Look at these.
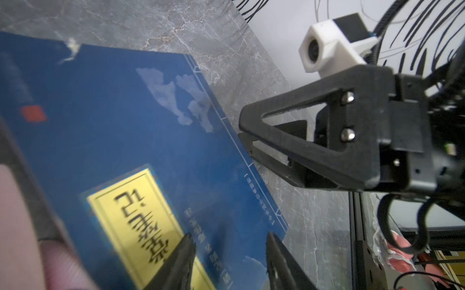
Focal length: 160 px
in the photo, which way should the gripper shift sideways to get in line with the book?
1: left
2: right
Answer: 1
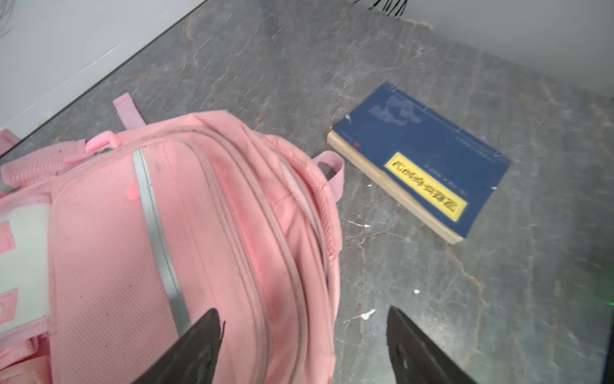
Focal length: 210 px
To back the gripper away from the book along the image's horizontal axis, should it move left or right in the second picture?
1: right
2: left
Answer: 2
